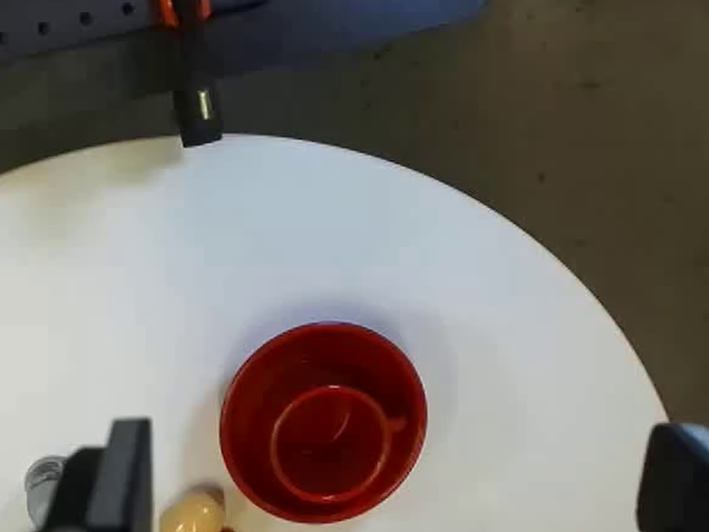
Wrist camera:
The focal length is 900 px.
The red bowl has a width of 153 mm.
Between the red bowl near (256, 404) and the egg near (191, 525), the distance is 111 mm.
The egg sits 693 mm from the camera.
